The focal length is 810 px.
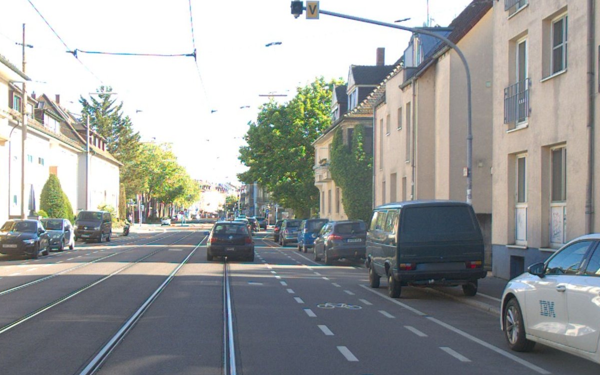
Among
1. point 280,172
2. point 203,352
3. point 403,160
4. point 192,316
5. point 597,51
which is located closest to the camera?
point 203,352

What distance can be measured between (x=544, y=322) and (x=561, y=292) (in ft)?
1.96

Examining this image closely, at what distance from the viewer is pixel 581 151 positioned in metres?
16.7

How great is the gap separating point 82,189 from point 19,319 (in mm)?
68094

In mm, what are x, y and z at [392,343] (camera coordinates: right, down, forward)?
(1192, 1918, 10477)

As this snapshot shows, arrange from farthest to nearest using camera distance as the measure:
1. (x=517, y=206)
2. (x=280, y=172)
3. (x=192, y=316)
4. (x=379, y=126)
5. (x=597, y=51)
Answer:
(x=280, y=172) > (x=379, y=126) > (x=517, y=206) > (x=597, y=51) > (x=192, y=316)

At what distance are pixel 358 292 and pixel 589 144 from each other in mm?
5595

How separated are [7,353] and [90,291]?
302 inches

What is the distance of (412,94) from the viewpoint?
3114cm

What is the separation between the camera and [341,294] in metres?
17.3

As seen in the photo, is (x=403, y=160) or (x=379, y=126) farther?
(x=379, y=126)

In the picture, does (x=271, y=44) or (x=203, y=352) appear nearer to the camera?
(x=203, y=352)

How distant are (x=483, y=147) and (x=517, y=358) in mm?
19387

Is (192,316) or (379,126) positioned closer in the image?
(192,316)

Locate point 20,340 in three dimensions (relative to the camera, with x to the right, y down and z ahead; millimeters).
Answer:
(-3488, 1827, 9833)

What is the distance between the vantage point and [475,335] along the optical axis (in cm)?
1152

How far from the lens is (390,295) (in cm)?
1763

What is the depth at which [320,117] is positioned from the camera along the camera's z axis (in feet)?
212

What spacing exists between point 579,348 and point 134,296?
9.49 metres

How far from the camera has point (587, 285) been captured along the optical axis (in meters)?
8.26

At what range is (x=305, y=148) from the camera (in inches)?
2516

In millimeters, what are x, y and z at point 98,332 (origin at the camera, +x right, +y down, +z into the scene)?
(-2726, 1871, 10727)

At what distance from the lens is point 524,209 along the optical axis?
796 inches
